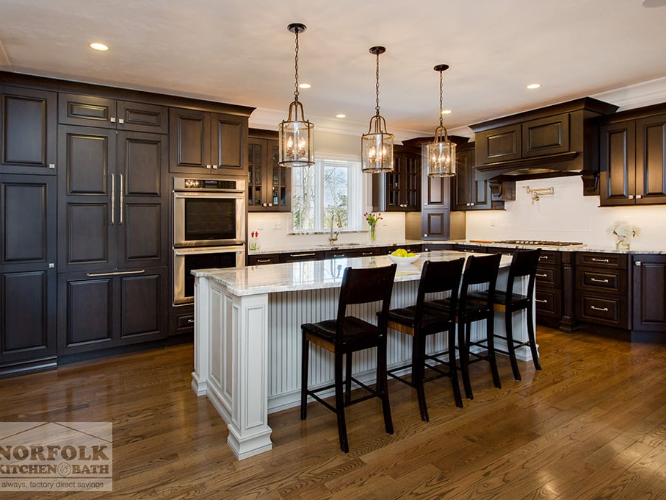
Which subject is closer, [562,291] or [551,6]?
[551,6]

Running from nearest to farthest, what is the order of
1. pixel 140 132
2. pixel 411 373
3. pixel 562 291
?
1. pixel 411 373
2. pixel 140 132
3. pixel 562 291

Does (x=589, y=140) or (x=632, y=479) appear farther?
(x=589, y=140)

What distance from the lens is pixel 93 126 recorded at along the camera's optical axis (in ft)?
12.7

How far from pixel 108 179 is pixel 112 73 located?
967 mm

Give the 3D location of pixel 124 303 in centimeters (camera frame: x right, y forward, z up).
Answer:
(-198, 404, -51)

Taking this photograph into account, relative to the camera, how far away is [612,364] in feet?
12.2

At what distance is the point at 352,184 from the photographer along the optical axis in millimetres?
6426

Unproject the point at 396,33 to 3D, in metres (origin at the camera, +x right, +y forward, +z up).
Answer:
(0.47, 3.14, 1.60)

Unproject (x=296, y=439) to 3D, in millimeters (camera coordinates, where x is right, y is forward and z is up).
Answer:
(-212, 2463, -1095)

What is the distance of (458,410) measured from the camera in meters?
2.82

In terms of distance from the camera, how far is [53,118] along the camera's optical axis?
3682mm

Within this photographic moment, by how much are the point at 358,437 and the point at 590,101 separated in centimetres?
430

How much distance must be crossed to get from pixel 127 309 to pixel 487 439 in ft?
10.9

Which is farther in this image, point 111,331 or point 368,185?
point 368,185

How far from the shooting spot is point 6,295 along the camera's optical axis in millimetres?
3526

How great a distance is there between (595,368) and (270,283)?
9.70 feet

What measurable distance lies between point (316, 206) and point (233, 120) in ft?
6.26

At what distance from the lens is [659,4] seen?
8.99ft

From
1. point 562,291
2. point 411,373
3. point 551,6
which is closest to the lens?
point 551,6

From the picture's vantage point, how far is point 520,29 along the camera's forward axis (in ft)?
10.1

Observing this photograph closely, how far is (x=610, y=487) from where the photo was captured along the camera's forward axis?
79.2 inches

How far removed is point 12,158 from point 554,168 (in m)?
5.36
